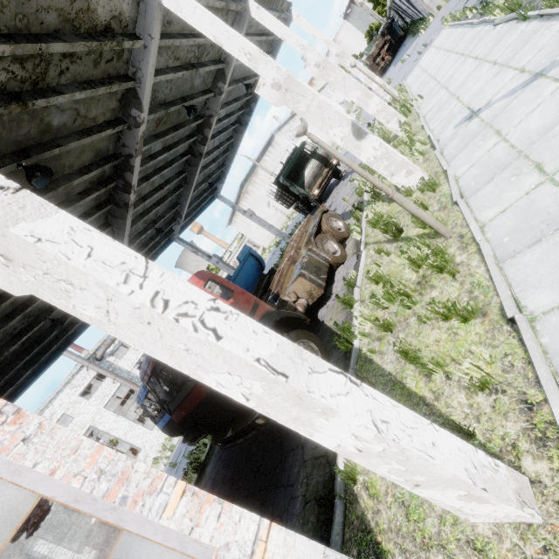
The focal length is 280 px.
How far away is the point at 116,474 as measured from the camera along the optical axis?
7.46 feet

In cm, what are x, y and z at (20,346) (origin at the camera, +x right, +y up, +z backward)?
(-949, -245, -1024)

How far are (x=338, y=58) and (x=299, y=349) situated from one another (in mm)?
19832

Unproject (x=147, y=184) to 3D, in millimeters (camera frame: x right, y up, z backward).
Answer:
(-6125, 4387, -12938)

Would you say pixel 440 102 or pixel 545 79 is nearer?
pixel 545 79

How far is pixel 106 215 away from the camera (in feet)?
36.7

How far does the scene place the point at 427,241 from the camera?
5645 millimetres

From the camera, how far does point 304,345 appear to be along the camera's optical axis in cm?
632

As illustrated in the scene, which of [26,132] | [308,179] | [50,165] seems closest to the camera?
[26,132]

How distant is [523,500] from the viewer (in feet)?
7.11

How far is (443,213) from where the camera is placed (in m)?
5.69

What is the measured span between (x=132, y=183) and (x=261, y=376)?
1027cm

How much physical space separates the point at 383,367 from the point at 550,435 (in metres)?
2.47

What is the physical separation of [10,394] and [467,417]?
1542 cm

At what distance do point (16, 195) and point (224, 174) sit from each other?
75.2 feet

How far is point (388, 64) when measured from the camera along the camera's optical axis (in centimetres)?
3309

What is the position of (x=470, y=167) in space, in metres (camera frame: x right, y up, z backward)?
(3.91, 2.30, -5.73)

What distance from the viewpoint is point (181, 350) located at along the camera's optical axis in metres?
1.89

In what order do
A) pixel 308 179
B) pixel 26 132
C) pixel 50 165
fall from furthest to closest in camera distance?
1. pixel 308 179
2. pixel 50 165
3. pixel 26 132

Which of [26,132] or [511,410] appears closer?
[511,410]

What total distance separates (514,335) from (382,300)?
7.68 feet

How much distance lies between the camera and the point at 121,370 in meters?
29.2

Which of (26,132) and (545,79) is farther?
(26,132)
